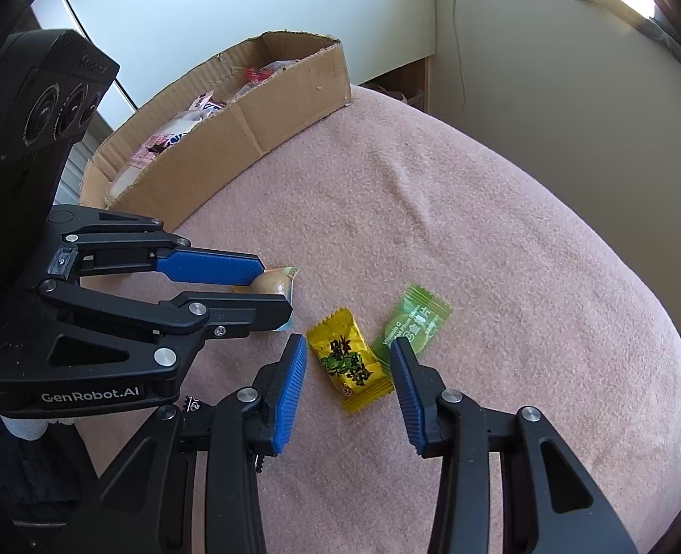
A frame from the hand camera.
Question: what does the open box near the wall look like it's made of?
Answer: It looks like it's made of corrugated cardboard.

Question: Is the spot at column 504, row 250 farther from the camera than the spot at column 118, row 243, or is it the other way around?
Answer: The spot at column 504, row 250.

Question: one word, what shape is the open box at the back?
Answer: Rectangular

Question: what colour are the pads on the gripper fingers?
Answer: Blue

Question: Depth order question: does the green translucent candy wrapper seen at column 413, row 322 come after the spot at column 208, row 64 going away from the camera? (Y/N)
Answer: N.

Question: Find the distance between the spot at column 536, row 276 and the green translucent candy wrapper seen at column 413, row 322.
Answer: 7.8 centimeters.

